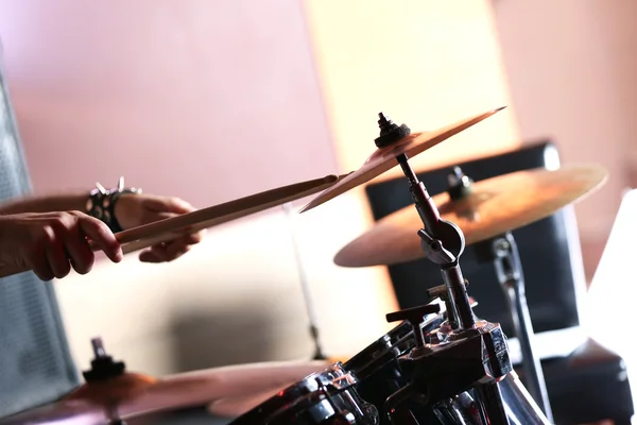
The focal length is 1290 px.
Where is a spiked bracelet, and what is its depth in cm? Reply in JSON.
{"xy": [107, 203], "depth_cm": 176.5}
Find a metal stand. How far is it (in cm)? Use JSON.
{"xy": [305, 289], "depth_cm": 257.6}
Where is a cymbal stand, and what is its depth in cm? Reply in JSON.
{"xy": [511, 290], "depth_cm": 197.5}
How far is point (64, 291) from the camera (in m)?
2.248
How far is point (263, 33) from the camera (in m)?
2.533
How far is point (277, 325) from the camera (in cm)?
252.6
